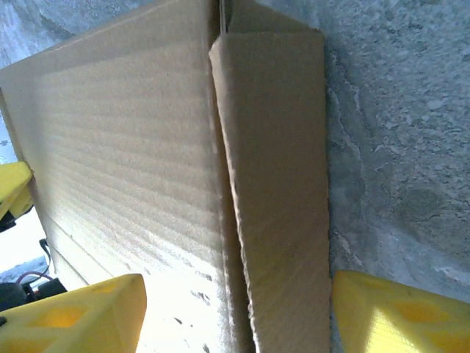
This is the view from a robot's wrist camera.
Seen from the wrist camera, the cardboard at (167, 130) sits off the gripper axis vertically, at 1.9 in up.
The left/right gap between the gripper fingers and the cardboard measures 0.9 in to the left.
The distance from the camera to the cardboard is 3.5 in.
